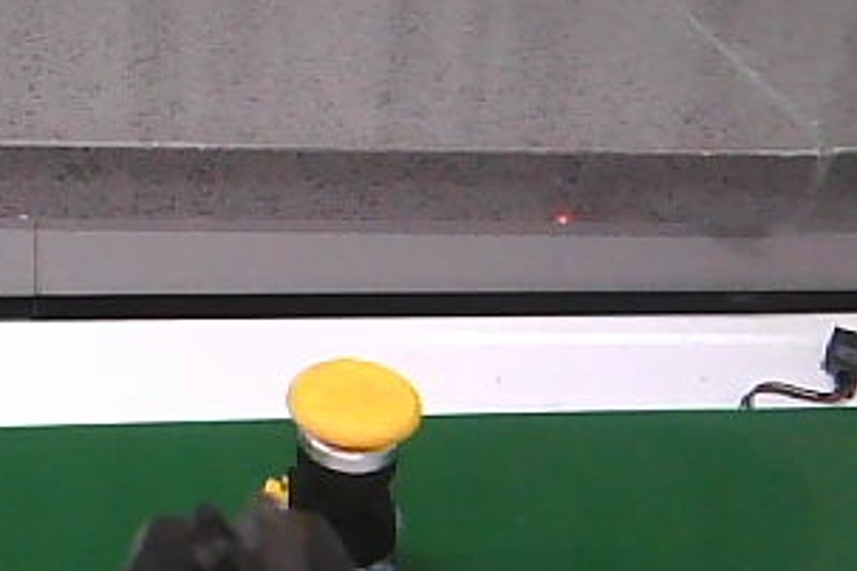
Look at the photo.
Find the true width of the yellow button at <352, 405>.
Roughly 3.6 cm.
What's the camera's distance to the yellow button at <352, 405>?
That's 38.7 cm.
